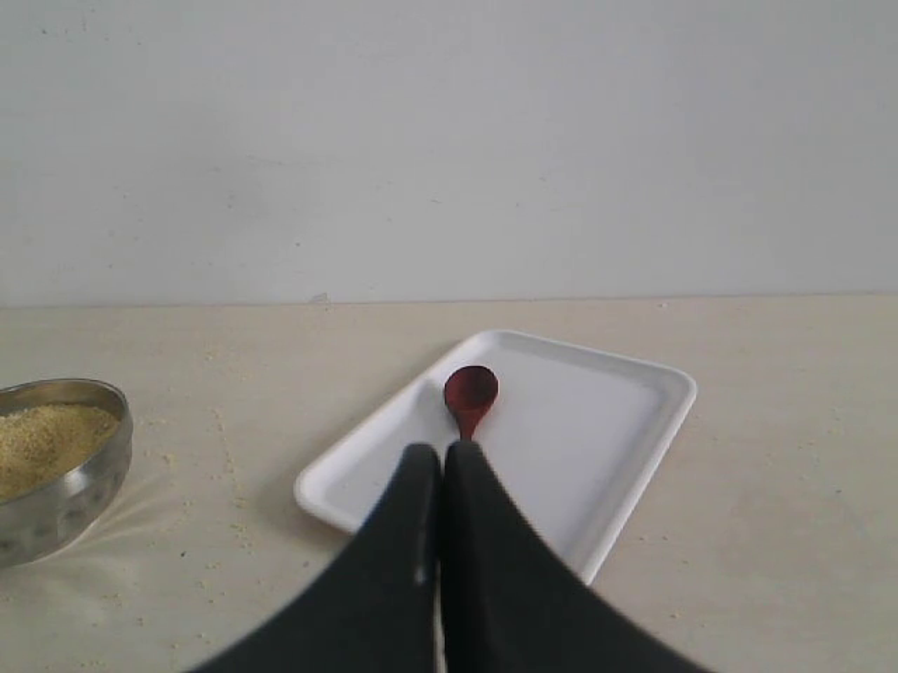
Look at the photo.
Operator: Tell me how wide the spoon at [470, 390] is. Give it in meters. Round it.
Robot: about 0.04 m
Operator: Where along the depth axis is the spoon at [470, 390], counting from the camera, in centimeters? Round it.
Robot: about 53 cm
